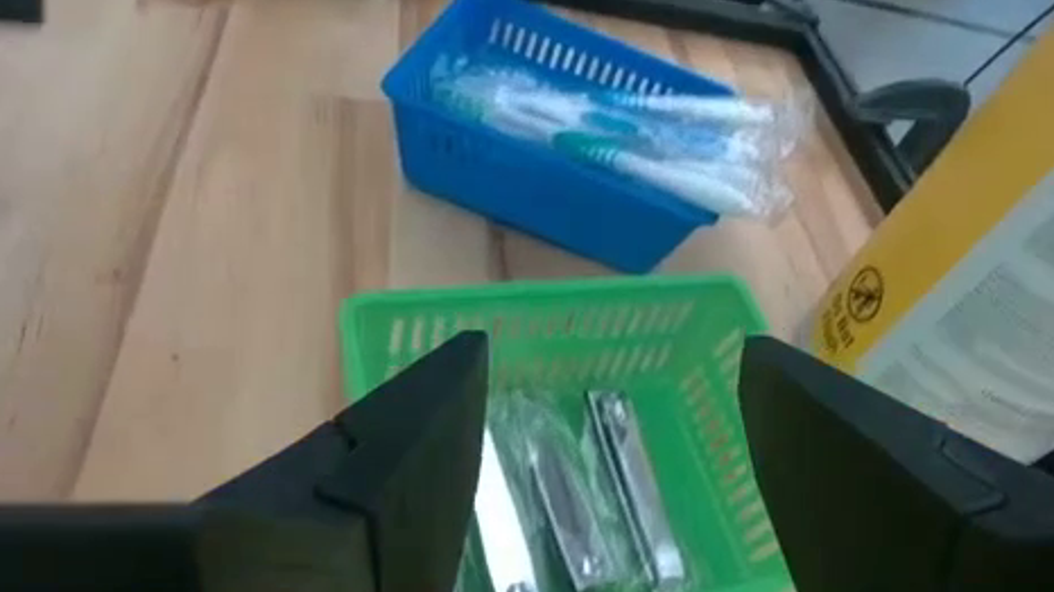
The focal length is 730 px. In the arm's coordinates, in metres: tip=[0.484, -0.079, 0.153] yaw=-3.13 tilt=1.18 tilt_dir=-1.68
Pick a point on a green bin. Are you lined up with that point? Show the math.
Green bin: pixel (566, 333)
Going straight down, the gripper lands: below the image
Gap right in the image ≈ 0.026 m
Gap up in the image ≈ 0.102 m
Image right, in the arm's axes = (cos(yaw), sin(yaw)) = (cos(-3.13), sin(-3.13)) = (-1.000, -0.012)
Image up, in the arm's axes = (-sin(yaw), cos(yaw)) = (0.012, -1.000)
Move = gap right × image right + gap up × image up = 0.026 × (-1.000, -0.012) + 0.102 × (0.012, -1.000) = (-0.025, -0.102) m
Target = tip + move = (0.484, -0.079) + (-0.025, -0.102) = (0.459, -0.181) m
Length of the move = √((-0.025)² + (-0.102)²) = 0.105 m
Lined up (within 0.02 m)? 0.105 ≥ 0.02, so no
